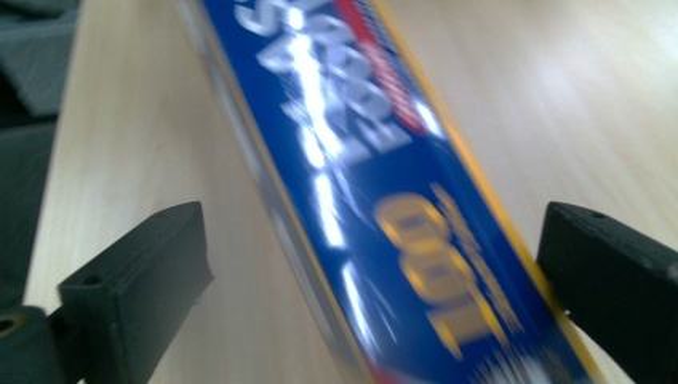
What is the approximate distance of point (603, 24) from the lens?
32.5 centimetres

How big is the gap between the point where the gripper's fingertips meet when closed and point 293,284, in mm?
108

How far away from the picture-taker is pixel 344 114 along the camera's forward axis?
4.17 inches

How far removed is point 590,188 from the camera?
24.3cm

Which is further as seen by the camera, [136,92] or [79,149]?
[136,92]

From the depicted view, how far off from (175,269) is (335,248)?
0.144 ft

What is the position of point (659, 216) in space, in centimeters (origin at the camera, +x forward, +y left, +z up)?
(23.6, -22.0, -1.7)

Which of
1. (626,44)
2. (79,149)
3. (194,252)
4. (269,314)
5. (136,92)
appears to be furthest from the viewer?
(626,44)

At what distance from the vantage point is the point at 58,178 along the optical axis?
8.80 inches

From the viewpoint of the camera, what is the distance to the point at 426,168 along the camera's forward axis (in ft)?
0.337

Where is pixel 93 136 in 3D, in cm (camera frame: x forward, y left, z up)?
(23.9, 17.0, 3.8)

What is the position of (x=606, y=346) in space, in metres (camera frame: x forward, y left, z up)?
(0.077, -0.060, -0.034)

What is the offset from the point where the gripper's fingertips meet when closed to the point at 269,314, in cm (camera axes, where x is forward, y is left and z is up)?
(8.2, 4.7, -6.2)

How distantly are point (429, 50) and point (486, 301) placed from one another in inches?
10.20

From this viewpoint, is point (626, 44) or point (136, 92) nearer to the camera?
point (136, 92)

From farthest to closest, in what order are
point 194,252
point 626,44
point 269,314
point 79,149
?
point 626,44
point 79,149
point 269,314
point 194,252

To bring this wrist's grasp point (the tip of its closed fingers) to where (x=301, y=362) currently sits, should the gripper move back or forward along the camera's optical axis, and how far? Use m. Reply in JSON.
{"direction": "forward", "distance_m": 0.072}

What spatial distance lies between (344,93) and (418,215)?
43 mm

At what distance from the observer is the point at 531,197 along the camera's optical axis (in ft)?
0.779

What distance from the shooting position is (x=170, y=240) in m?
0.064

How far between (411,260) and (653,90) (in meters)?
0.327

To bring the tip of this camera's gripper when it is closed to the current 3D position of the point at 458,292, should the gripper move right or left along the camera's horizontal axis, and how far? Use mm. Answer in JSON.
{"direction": "right", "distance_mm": 24}

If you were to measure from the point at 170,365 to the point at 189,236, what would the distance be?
0.148 metres

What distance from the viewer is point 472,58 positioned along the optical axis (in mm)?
295

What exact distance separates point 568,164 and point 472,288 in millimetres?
209

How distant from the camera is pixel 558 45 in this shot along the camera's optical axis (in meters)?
0.309

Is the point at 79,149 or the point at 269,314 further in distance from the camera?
the point at 79,149
